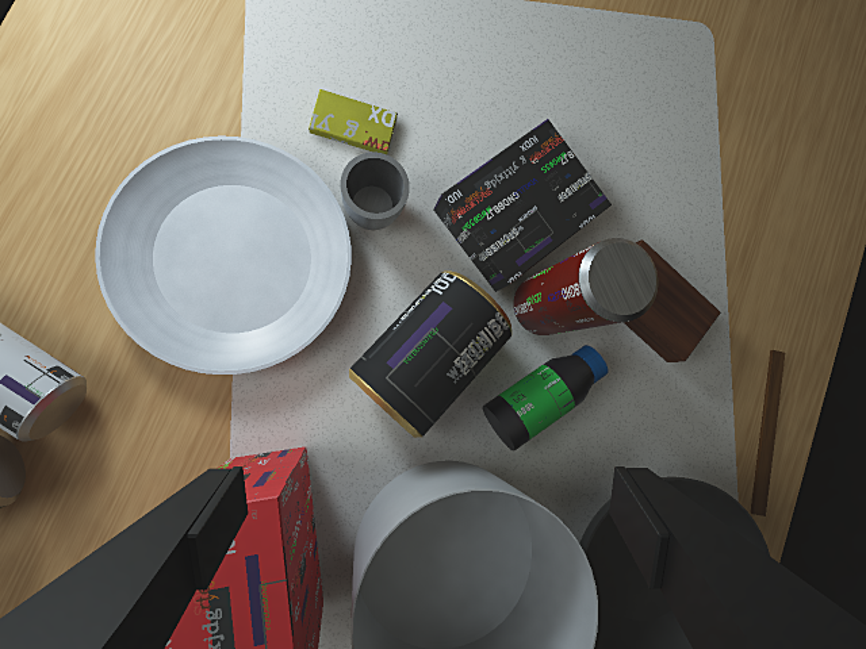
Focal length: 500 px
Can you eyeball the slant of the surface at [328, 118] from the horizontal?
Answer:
About 0 degrees.
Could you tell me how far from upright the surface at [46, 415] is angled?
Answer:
About 1 degree.
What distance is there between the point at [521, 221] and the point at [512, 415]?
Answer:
About 154 millimetres.
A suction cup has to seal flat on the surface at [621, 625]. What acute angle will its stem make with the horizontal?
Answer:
About 57 degrees.
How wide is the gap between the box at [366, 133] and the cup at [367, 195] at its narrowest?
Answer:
About 25 millimetres.
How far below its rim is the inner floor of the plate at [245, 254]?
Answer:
About 18 millimetres.
